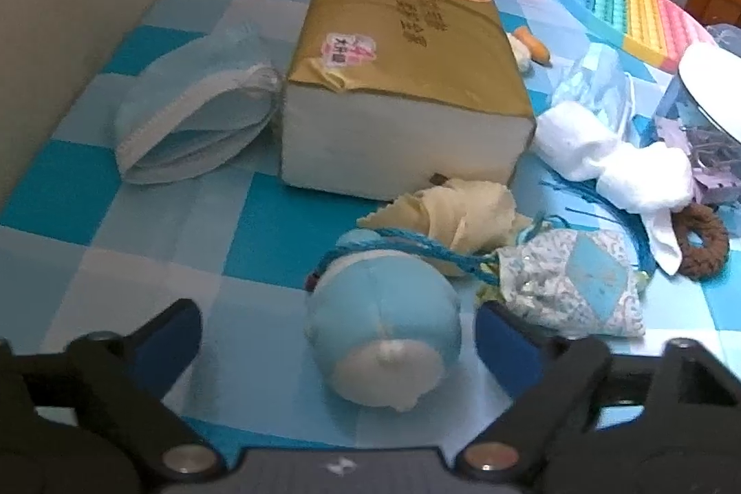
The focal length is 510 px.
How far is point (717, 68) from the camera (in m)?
0.231
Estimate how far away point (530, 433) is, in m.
0.065
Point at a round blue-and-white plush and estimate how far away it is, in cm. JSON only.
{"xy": [382, 312], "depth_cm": 13.5}
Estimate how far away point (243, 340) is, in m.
0.170
